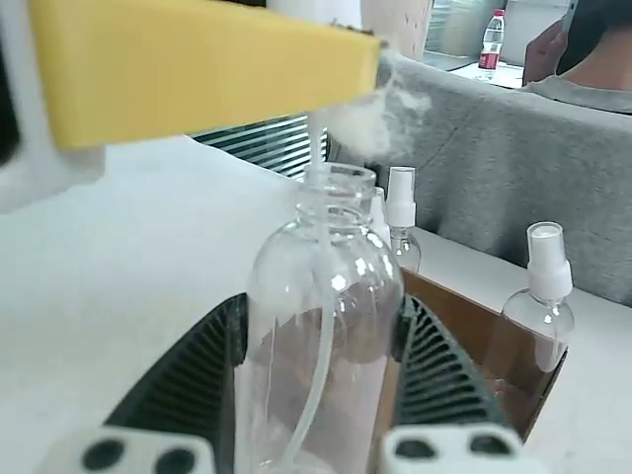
### Say whether the spot at (x=464, y=229) sits closer to the lens than the box near (x=474, y=316) does.
No.

### Give me the range from the camera to the spot at (x=55, y=256).
About 18.1 inches.

### Is the spot at (x=170, y=200) less than 33 inches out from the lens?
Yes.

### please estimate depth for the spot at (x=125, y=68)
About 2.8 inches.

### Looking at this photo, what's the depth of the spot at (x=520, y=240)?
About 20.6 inches.

### the depth at the spot at (x=220, y=199)?
About 24.3 inches.

### So how far is the box near (x=474, y=316) from the spot at (x=55, y=256)?
About 16.2 inches.

### Depth to the spot at (x=22, y=451), please.
About 10.7 inches.

